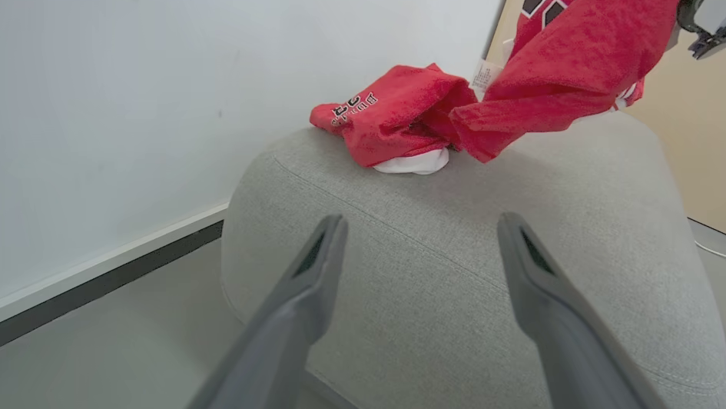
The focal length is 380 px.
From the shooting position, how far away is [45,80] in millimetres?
430

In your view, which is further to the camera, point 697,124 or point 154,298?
point 697,124

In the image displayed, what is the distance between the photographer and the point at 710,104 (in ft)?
3.528

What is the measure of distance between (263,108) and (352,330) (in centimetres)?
47.5

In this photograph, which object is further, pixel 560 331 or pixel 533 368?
pixel 533 368

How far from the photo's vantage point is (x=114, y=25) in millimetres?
456

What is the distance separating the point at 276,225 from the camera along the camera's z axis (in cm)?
40.6

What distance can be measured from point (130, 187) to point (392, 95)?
0.422m

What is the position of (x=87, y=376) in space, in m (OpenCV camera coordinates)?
(-0.349, 0.219, 0.511)

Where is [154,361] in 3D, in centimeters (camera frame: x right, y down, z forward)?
(-28.2, 21.4, 54.4)

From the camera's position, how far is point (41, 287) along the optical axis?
52.4cm

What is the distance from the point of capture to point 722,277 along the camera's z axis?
96.5 cm

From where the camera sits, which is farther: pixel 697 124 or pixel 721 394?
pixel 697 124

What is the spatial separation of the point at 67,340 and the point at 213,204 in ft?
0.943

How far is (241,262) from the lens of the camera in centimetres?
45.0

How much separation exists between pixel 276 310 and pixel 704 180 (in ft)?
5.370

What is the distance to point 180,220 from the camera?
2.224ft
